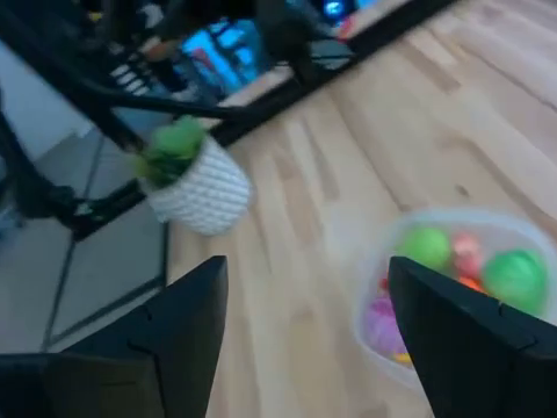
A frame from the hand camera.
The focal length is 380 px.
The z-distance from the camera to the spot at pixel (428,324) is 8 cm.
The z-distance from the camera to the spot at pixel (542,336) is 6 cm.
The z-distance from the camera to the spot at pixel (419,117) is 56 cm.
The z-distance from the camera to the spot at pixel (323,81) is 75 cm.
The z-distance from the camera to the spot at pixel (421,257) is 39 cm.
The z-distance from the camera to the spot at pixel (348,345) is 42 cm.
